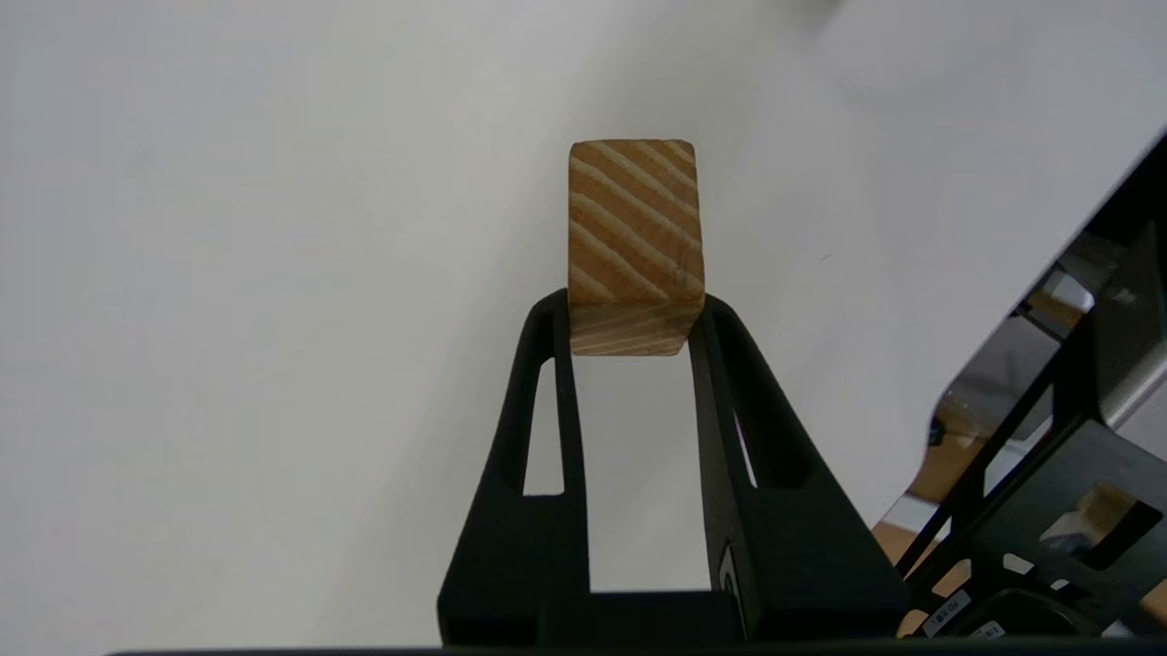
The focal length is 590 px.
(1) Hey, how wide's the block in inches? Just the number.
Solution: 1.0
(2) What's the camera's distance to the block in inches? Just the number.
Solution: 4.3
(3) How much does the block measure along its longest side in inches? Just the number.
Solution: 1.7
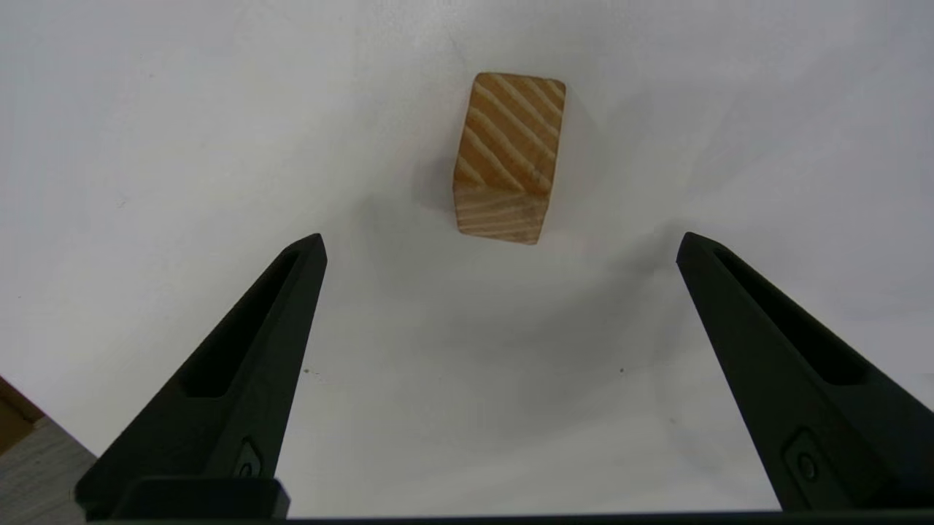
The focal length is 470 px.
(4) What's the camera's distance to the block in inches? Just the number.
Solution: 4.8
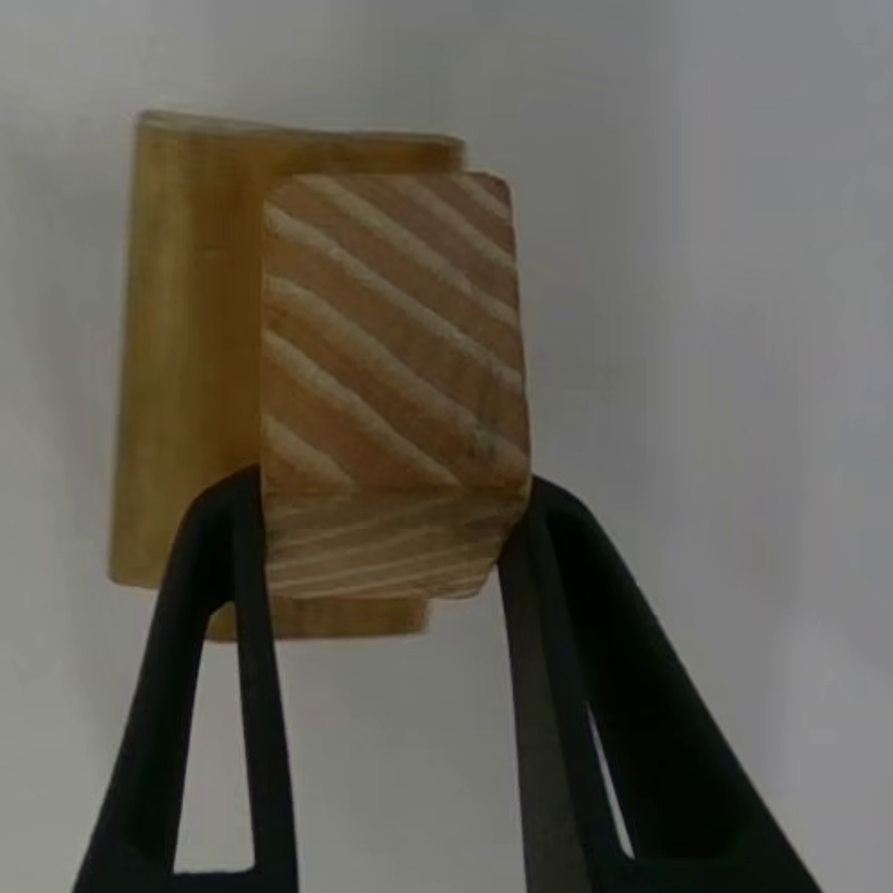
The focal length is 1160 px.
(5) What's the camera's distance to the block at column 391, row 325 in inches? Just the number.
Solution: 4.2
